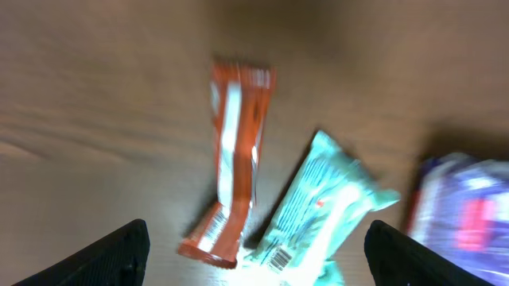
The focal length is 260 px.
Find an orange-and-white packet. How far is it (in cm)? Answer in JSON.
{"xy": [242, 84], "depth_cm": 19.5}
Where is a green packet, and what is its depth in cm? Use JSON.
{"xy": [332, 195], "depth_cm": 19.4}
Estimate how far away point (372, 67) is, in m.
0.213
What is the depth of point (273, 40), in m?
0.207
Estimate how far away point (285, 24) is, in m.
0.206
